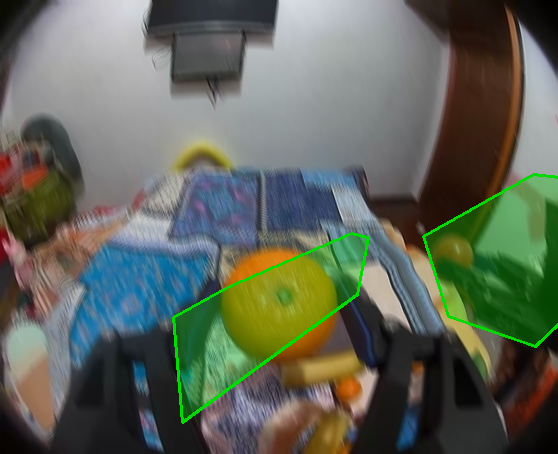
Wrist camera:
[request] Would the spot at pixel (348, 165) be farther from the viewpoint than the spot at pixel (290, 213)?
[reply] yes
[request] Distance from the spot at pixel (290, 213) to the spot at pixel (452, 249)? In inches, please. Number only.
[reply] 16.1
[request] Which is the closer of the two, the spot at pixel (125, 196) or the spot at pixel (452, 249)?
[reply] spot at pixel (452, 249)
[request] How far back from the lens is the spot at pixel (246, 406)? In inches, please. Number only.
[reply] 7.3
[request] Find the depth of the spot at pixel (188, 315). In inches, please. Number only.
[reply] 3.0
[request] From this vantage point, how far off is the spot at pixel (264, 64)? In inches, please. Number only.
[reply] 39.6
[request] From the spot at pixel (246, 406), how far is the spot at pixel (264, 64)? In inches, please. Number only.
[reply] 56.0
